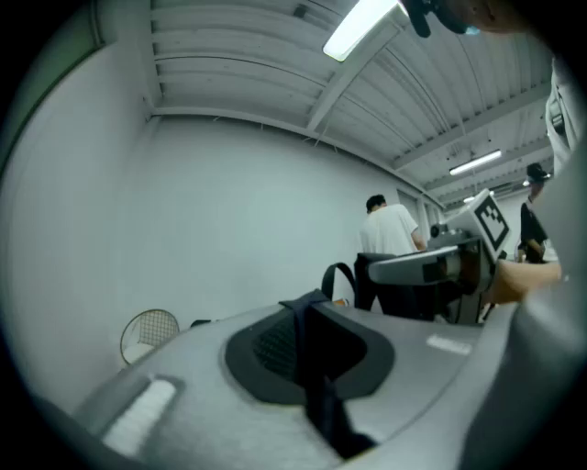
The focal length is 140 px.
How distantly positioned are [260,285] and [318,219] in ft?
3.31

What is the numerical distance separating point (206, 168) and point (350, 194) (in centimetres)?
195.6

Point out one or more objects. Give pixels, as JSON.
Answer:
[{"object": "dark fabric strap", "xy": [317, 386]}]

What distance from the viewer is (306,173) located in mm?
1742

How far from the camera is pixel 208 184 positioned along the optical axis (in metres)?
1.25

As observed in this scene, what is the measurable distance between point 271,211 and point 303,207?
15.80 inches

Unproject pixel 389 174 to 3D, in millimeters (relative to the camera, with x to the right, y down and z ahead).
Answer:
(2115, -1387, 2677)

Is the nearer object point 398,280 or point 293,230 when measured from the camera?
point 398,280

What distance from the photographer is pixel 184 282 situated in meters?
1.04

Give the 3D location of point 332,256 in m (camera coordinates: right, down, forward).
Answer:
(0.448, 0.265, 1.693)

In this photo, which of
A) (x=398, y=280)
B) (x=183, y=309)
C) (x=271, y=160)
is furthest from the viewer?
(x=271, y=160)

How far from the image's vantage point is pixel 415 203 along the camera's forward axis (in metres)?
3.18

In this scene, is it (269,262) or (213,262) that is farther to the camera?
(269,262)

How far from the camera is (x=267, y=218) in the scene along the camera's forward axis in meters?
1.45

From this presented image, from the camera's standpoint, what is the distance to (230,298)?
3.865 ft

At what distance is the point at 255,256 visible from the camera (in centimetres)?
133.7

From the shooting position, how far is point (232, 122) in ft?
4.73

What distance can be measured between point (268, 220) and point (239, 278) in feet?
2.14
